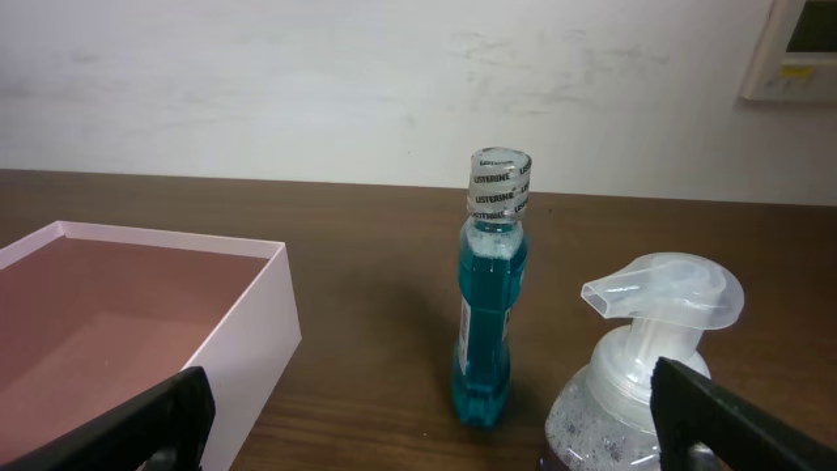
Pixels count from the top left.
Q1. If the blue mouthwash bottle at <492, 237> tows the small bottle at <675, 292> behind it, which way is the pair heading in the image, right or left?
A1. left

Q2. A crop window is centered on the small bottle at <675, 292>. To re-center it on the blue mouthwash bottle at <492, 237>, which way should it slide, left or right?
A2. left

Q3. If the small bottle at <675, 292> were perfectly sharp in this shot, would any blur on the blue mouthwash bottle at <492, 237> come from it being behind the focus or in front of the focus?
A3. behind the focus

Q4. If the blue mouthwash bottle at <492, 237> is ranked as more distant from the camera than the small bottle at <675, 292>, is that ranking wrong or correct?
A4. correct

